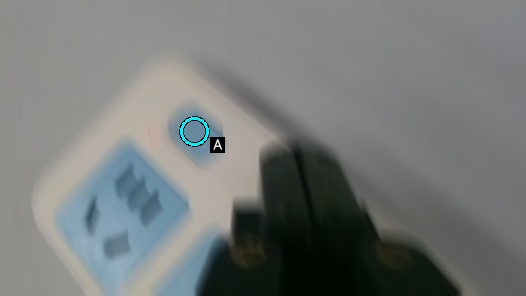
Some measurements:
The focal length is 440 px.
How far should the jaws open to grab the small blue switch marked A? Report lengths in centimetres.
1.1 cm

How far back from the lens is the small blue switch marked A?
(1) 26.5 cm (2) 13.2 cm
2

